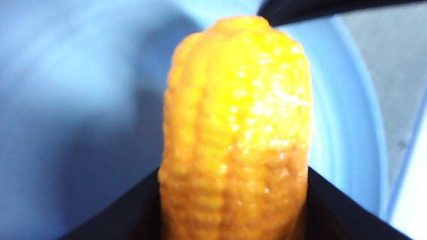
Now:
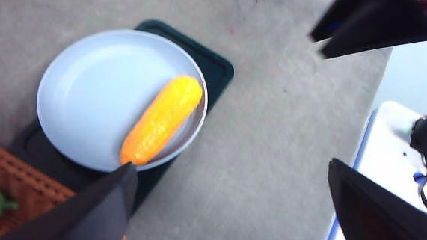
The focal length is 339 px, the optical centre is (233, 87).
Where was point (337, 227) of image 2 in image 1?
[400, 187]
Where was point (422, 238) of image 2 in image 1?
on the gripper
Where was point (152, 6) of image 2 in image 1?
out of view
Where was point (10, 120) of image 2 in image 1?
out of view
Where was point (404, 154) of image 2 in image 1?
out of view
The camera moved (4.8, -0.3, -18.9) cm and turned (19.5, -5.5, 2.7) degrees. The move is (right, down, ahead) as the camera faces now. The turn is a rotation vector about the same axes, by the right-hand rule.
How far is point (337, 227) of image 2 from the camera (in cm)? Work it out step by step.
Same point in image 1: (400, 187)
Lens distortion: small
Without the rotation = (400, 187) rotated by (-19.5, 5.5, -2.7) degrees = (489, 333)
Parallax in x = 489 - 337 = 152 px
Pixels from centre = 489 - 233 = 256 px
Depth = (focal length * move right - pixels from centre * move ahead) / parallax = (339 * 4.8 - 256 * (-18.9)) / 152 = (1627.2 - (-4838.4)) / 152 = 6465.6 / 152 = 42.5 cm
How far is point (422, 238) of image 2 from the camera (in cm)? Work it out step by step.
Same point in image 1: it moves with the camera, so can't triangulate
Estimated depth ~ 7.2 cm
